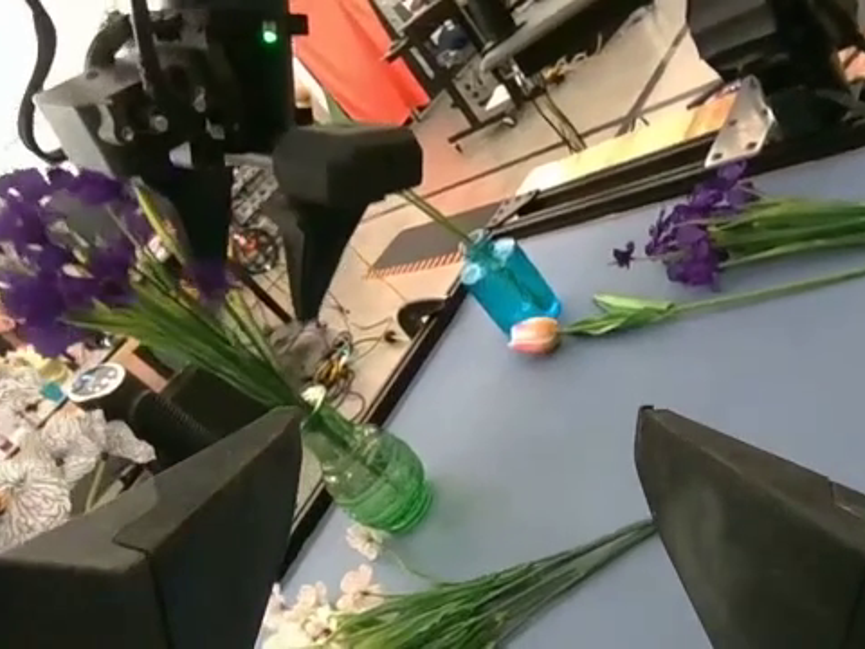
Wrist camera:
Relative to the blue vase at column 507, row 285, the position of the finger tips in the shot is lower.
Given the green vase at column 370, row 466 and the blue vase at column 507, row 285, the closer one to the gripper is the green vase.
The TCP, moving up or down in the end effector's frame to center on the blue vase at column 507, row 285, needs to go 0.092 m down.
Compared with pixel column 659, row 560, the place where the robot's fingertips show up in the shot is higher.
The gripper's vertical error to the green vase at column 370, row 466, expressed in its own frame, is 0.199 m down.
